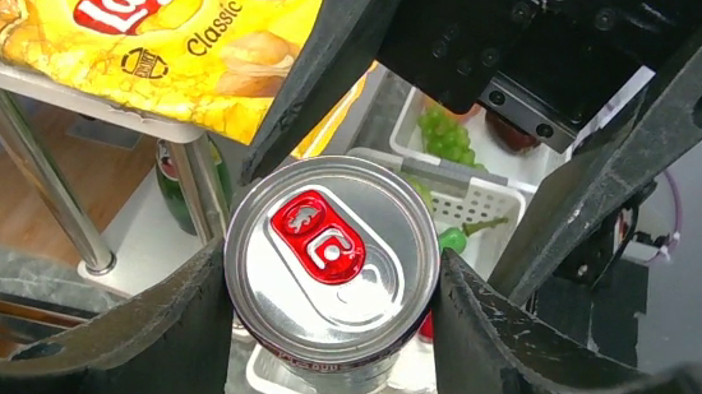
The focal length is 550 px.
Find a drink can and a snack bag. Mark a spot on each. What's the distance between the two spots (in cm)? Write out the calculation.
Drink can: at (332, 251), depth ≈ 12.7 cm
Snack bag: at (160, 14), depth ≈ 32.6 cm
Difference across the image ≈ 16.5 cm
Depth difference = 32.6 − 12.7 = 19.9 cm
Distance = √(difference across the image² + depth difference²) = √(16.5² + 19.9²) = 25.9 cm
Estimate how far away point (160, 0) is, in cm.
33.1
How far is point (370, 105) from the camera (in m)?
0.723
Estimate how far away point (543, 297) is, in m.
0.624
